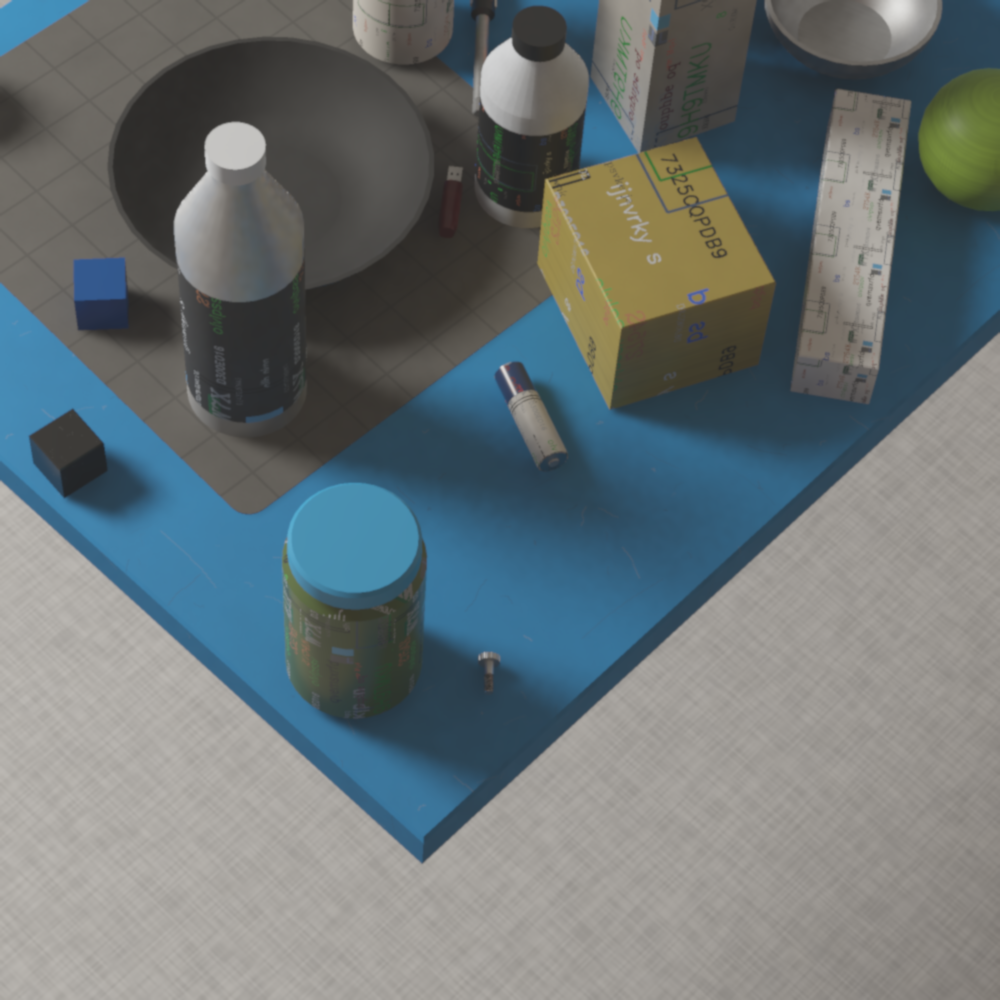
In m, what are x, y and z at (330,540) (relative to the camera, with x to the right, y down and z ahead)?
(-0.084, 0.020, 1.414)

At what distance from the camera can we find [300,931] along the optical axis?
7.991ft

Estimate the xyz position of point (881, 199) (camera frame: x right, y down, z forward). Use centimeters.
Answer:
(22.1, -17.4, 166.1)

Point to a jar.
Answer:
(354, 600)

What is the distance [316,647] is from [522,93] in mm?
351

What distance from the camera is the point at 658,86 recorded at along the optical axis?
1668 mm

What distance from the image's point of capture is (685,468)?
1.60m

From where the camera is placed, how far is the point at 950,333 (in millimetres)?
1658

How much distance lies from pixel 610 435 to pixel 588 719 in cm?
97.6

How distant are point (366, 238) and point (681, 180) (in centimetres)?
18.9

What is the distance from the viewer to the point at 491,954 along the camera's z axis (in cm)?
243.3

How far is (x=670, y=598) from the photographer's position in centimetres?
155.4

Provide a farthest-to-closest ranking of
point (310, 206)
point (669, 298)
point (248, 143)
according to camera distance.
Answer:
point (310, 206) > point (669, 298) > point (248, 143)

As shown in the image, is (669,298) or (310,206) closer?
(669,298)

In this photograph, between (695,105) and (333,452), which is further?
(695,105)

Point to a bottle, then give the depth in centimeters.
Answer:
(242,290), 147.9 centimeters

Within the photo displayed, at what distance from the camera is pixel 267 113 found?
1.71m

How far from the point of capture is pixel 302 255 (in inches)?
59.00

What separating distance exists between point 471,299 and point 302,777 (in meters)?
0.94
